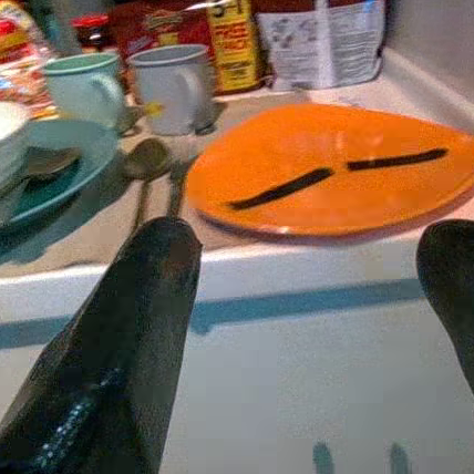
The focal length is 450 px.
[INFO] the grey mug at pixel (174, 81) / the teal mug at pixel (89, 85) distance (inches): 3
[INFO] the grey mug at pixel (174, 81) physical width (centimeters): 7
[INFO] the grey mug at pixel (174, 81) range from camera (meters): 0.43
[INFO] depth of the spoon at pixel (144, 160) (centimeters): 39
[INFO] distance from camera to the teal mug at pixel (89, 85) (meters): 0.44
